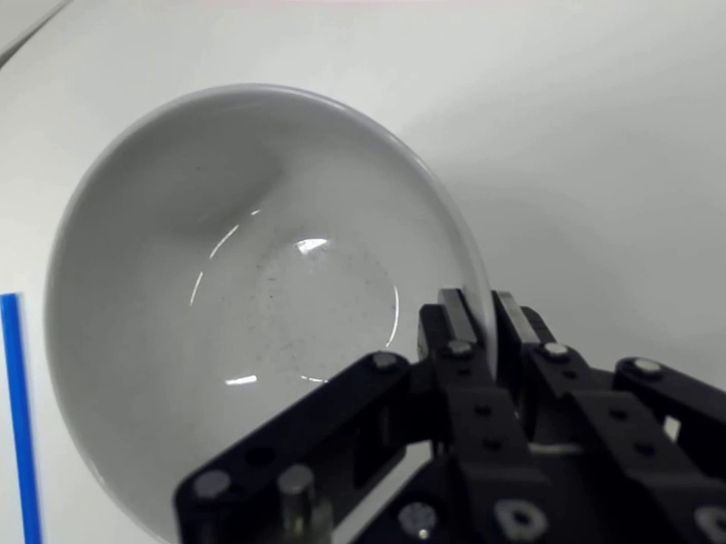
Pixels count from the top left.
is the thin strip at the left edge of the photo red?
no, it's blue
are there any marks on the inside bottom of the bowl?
yes, there are some small dark specks and scuffs on it.
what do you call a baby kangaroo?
a baby kangaroo is called a joey.
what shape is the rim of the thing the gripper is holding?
its rim is round.
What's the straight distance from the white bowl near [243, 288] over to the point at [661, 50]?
It's about 19.5 cm.
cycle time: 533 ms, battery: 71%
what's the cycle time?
the cycle time is 533 ms.
